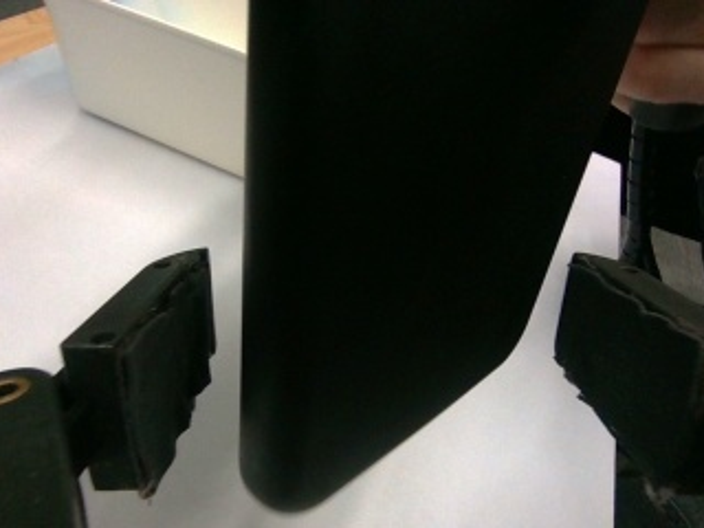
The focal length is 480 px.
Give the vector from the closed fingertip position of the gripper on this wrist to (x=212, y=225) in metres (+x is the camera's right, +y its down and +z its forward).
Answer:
(-0.096, -0.032, 0.189)

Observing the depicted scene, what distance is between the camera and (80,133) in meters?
0.338

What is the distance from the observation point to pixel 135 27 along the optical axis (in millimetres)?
279

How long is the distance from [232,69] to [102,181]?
0.117m

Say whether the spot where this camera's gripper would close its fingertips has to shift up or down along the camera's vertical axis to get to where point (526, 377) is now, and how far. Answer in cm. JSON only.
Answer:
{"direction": "down", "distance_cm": 5.6}

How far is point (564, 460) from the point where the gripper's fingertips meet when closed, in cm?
18.5

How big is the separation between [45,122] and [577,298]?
378 mm

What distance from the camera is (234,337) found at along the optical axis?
25.2cm

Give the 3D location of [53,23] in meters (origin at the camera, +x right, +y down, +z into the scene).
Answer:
(-0.192, -0.155, 0.301)

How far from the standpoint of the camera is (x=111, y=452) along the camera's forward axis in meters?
0.069

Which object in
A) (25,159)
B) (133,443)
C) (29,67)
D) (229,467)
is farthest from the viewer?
(29,67)

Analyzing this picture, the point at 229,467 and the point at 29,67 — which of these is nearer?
the point at 229,467

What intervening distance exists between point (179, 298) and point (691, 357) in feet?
0.259

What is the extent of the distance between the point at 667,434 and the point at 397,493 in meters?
0.165

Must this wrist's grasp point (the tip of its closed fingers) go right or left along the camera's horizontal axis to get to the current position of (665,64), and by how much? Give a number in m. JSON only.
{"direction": "right", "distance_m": 0.085}

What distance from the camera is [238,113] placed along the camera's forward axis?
29.4cm

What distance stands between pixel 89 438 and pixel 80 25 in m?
0.315

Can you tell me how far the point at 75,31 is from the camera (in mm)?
299

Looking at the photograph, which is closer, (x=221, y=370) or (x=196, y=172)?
(x=221, y=370)

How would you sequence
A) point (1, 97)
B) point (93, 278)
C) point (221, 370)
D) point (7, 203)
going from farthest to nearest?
1. point (1, 97)
2. point (7, 203)
3. point (93, 278)
4. point (221, 370)

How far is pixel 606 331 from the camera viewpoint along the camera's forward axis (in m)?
0.085

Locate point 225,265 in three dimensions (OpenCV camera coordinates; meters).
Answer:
(-0.075, 0.001, 0.283)

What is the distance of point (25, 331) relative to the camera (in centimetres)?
23.1

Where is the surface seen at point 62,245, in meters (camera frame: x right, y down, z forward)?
(-0.166, -0.011, 0.270)

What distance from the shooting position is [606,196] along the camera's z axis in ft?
1.349

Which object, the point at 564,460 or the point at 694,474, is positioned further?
the point at 564,460
